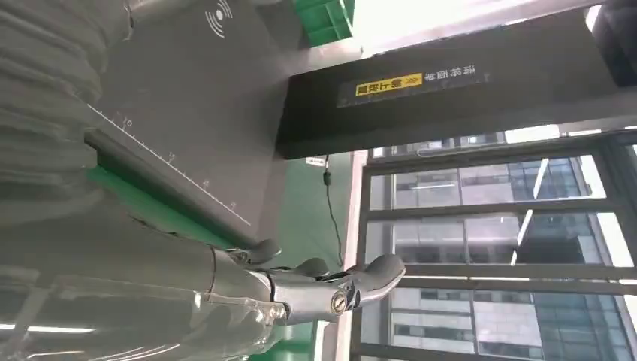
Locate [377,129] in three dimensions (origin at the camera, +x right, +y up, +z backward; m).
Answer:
(0.073, 0.067, -0.407)

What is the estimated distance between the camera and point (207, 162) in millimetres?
332

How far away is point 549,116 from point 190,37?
0.381 metres

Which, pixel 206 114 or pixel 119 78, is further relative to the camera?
pixel 206 114

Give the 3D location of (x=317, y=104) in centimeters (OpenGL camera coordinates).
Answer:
(-0.2, 11.3, -46.7)

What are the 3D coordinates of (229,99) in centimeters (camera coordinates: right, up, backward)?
(-10.2, 9.5, -36.9)

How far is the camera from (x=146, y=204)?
0.956 ft

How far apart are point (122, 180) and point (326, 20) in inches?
18.20

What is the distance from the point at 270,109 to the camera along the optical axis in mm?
460

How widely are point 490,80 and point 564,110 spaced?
0.083 meters

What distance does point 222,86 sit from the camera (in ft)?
1.176

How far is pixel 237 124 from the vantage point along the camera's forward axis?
1.258 ft

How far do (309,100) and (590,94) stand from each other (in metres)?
0.326

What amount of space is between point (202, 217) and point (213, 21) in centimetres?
21.0

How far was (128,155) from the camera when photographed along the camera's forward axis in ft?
0.820

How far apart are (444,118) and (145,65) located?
1.018 feet

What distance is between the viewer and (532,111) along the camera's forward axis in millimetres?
345

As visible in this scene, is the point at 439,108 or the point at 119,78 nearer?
the point at 119,78

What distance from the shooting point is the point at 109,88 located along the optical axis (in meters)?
0.234

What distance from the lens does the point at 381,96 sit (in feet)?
1.403

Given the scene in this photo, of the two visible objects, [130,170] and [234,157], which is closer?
[130,170]
